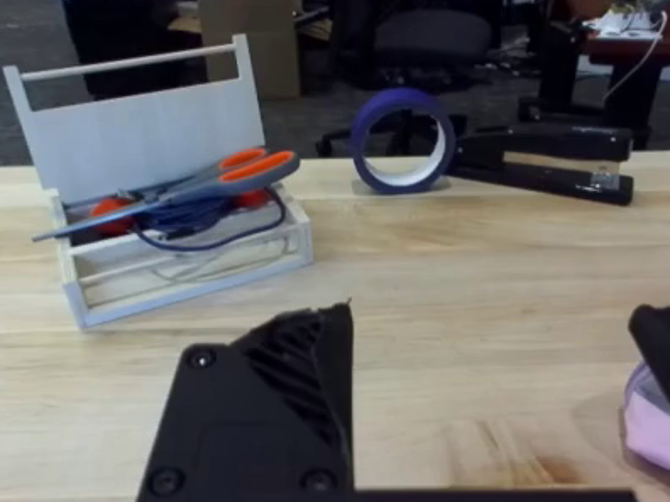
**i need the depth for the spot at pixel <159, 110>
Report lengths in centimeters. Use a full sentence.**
The distance between the lens and the spot at pixel <159, 110> is 51.4 cm.

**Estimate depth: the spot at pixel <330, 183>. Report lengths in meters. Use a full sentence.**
In camera coordinates, the spot at pixel <330, 183> has a depth of 0.623 m.

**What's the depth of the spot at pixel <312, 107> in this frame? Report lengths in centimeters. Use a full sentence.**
The estimated depth of the spot at pixel <312, 107> from the camera is 312.3 cm.

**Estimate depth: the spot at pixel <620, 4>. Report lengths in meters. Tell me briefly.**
The spot at pixel <620, 4> sits 1.391 m from the camera.

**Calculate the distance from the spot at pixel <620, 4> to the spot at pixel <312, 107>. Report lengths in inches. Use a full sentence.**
The spot at pixel <312, 107> lies at a distance from the spot at pixel <620, 4> of about 74.7 in.

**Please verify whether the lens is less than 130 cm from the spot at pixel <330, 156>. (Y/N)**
N

